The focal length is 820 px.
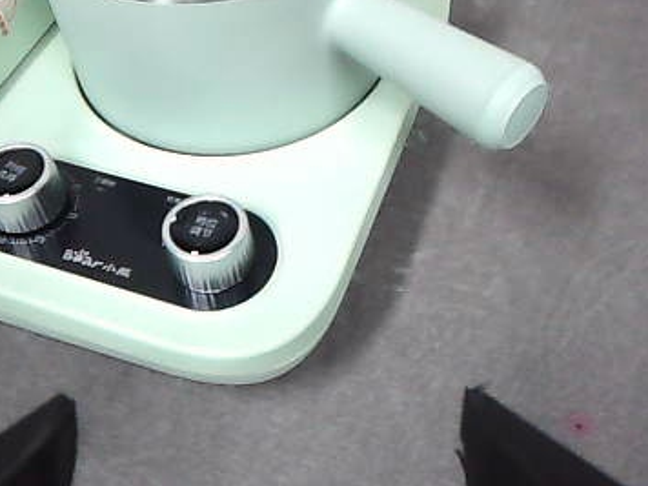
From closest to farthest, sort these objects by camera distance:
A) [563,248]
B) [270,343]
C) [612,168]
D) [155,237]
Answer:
[270,343] < [155,237] < [563,248] < [612,168]

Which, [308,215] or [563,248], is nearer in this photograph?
[308,215]

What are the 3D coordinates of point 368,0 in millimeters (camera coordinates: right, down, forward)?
(17, -91, 308)

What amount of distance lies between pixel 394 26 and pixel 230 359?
0.444ft

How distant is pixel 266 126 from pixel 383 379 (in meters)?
0.12

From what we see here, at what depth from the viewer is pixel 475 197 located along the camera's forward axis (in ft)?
1.33

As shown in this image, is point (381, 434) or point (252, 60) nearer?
point (252, 60)

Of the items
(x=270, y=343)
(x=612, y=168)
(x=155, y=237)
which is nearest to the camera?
(x=270, y=343)

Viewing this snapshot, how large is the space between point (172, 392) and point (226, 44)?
0.15m

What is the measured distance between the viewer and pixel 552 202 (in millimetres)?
402

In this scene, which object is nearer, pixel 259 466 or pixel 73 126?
pixel 259 466

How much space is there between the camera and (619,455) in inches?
12.82

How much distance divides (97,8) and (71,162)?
7.8 cm

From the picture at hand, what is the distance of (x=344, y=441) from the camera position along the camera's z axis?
33.1 cm

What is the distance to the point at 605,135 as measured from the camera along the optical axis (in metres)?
0.43

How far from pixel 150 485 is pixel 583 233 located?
8.78 inches

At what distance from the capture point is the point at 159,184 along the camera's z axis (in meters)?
0.34

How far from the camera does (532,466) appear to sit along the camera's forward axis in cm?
9.8

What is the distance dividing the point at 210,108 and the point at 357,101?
72 millimetres

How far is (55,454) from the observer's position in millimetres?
111

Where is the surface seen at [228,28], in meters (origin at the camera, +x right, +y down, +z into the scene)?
(-0.035, -0.079, 0.298)

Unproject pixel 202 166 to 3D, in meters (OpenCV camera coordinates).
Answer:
(-0.052, -0.033, 0.348)

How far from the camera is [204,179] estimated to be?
34.4cm
